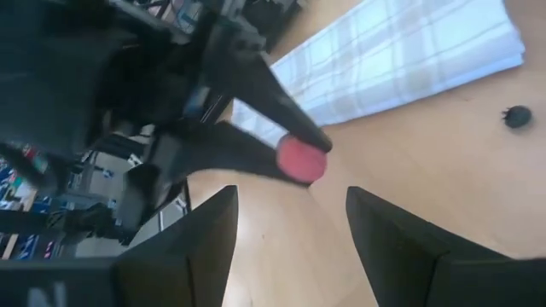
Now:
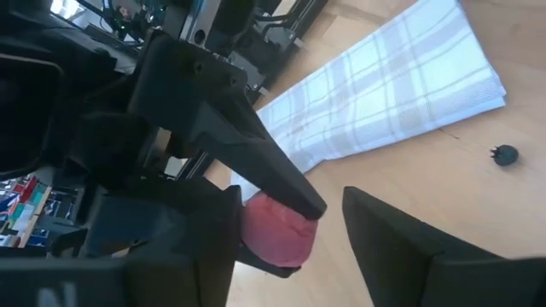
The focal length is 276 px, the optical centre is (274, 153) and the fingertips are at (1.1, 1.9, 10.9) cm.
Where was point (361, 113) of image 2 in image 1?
[365, 75]
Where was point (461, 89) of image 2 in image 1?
[475, 48]
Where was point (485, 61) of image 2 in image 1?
[505, 16]
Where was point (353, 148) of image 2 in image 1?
[356, 112]
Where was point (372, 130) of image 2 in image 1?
[377, 92]
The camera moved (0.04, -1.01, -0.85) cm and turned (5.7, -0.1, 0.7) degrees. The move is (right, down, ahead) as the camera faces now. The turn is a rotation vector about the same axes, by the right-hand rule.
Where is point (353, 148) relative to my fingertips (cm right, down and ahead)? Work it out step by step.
In image 1: (356, 112)
Lens distortion: small
Without the rotation = (356, 112) rotated by (-5.7, 0.1, -0.7) degrees = (355, 139)
Disparity in y = 139 − 148 = -9 px, too small to triangulate
Depth ≈ 30.3 cm
Right of the camera = (x − centre x) × depth / focal length = (353 − 274) × 30.3 / 276 = 8.7 cm
Down from the camera = (y − centre y) × depth / focal length = (148 − 153) × 30.3 / 276 = -0.5 cm
From the fingertips = (right, down, depth) − fingertips = (8.7, -0.5, 30.3) − (1.1, 1.9, 10.9) = (7.6, -2.4, 19.4) cm
Would closing now pinch that exact spot? no
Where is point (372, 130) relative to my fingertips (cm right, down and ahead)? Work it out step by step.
In image 1: (377, 92)
Lens distortion: small
Without the rotation = (377, 92) rotated by (-5.7, 0.1, -0.7) degrees = (375, 119)
Disparity in y = 119 − 130 = -11 px
Pixels from centre = 119 − 153 = -34 px
Depth = (focal length × move down − pixels from centre × move ahead) / disparity = (276 × (-1.01) − (-34) × (-0.85)) / (-11) = (-278.76 − 28.9) / (-11) = -307.66 / (-11) = 28.0 cm
Right of the camera = (x − centre x) × depth / focal length = (372 − 274) × 28.0 / 276 = 9.9 cm
Down from the camera = (y − centre y) × depth / focal length = (130 − 153) × 28.0 / 276 = -2.3 cm
From the fingertips = (right, down, depth) − fingertips = (9.9, -2.3, 28.0) − (1.1, 1.9, 10.9) = (8.8, -4.2, 17.1) cm
Would closing now pinch that exact spot? no
